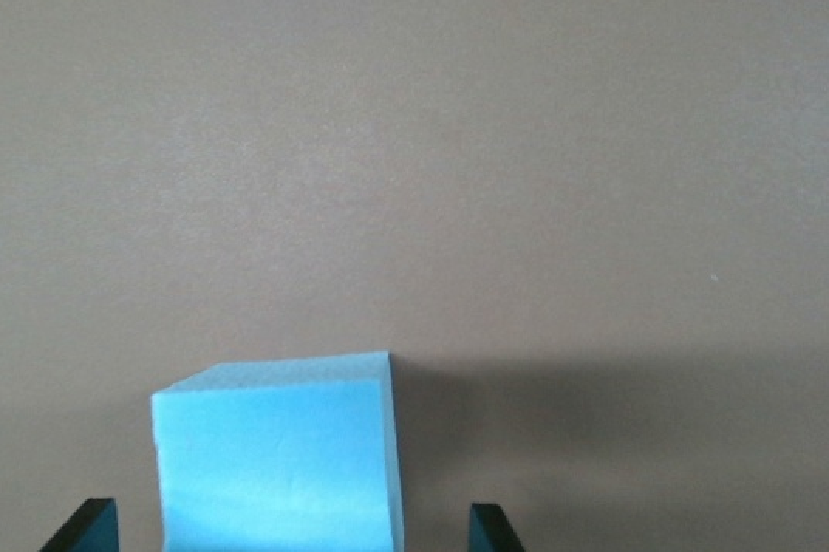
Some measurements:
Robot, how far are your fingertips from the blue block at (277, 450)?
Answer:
1.5 in
